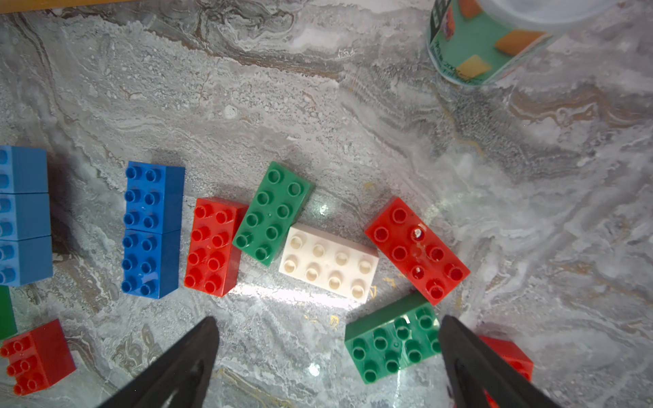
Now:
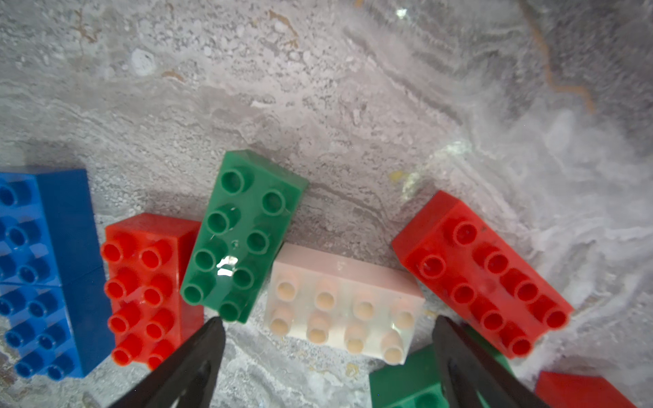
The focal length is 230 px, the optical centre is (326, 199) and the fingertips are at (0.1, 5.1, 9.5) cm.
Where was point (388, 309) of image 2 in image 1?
[356, 260]
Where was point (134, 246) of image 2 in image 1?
[211, 211]
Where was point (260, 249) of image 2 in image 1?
[283, 216]
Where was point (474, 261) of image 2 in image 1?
[406, 234]
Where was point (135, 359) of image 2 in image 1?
[197, 282]
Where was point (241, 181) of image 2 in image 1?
[278, 176]
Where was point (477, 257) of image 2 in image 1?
[408, 231]
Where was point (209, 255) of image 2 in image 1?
[255, 217]
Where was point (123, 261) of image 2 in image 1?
[204, 218]
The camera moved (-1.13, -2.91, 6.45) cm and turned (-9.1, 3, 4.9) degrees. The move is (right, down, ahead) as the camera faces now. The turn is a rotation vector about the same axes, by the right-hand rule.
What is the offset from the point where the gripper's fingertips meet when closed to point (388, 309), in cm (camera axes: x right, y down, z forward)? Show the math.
Match in image 1: (356, 260)
Lens distortion: small
Corrected for the turn = (356, 260) rotated by (9.1, -3, -4.9) degrees = (347, 220)
Shift in y = 220 - 309 = -89 px
Pixels from centre = 220 - 199 = 21 px
Depth = (focal length · move down - pixels from centre · move ahead) / shift = (230 · (-2.91) - 21 · 6.45) / (-89) = (-669.3 - 135.45) / (-89) = -804.75 / (-89) = 9.0 cm
Right of the camera ≈ 2.4 cm
Down from the camera ≈ 4.0 cm
From the fingertips = (right, down, depth) - fingertips = (2.4, 4.0, 9.0) - (0.1, 5.1, 9.5) = (2.3, -1.1, -0.5) cm
Between the fingers? maybe
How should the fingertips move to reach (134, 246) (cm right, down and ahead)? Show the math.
Match in image 1: (211, 211)
Lens distortion: small
Corrected for the turn = (211, 211) rotated by (9.1, -3, -4.9) degrees = (195, 185)
Shift in x = 195 - 134 = 61 px
Pixels from centre = 195 - 326 = -131 px
Depth = (focal length · move right - pixels from centre · move ahead) / shift = (230 · (-1.13) - (-131) · 6.45) / 61 = (-259.9 - (-844.95)) / 61 = 585.05 / 61 = 9.6 cm
Right of the camera ≈ -8.0 cm
Down from the camera ≈ 1.8 cm
From the fingertips = (right, down, depth) - fingertips = (-8.0, 1.8, 9.6) - (0.1, 5.1, 9.5) = (-8.1, -3.3, 0.1) cm
Between the fingers? no
